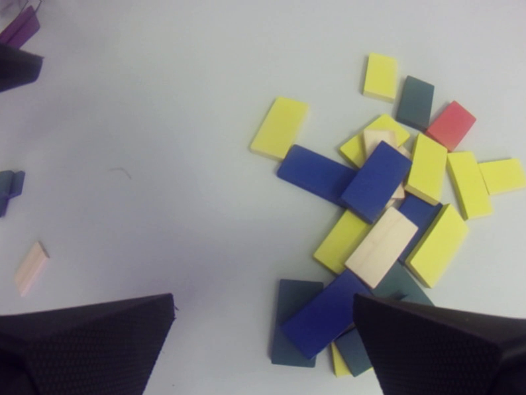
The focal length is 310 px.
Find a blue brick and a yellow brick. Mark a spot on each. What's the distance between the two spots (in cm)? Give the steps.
Blue brick: pixel (368, 193), depth ≈ 14.4 cm
Yellow brick: pixel (274, 140), depth ≈ 16.9 cm
Gap across the image ≈ 5.6 cm
Depth gap = 16.9 − 14.4 = 2.5 cm
Distance = √(gap across the image² + depth gap²) = √(5.6² + 2.5²) = 6.1 cm
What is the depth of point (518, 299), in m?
0.129
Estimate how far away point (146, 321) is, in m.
0.086
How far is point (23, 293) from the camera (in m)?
0.161
